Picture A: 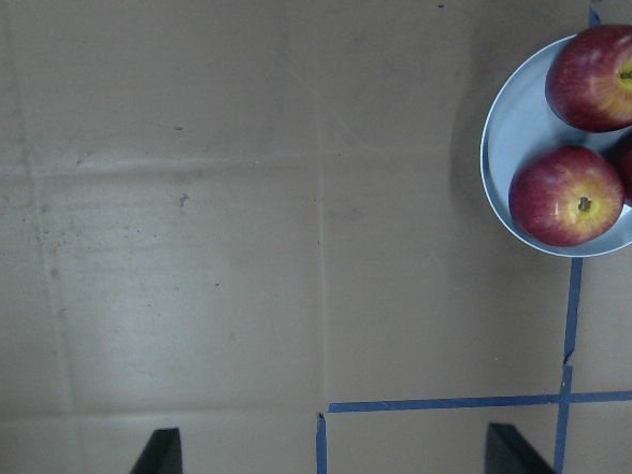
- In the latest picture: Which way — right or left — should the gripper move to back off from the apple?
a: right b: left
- b
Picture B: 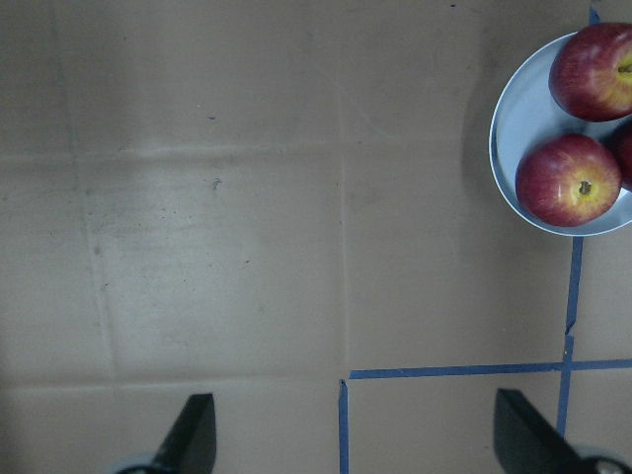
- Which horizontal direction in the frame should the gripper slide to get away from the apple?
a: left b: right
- a
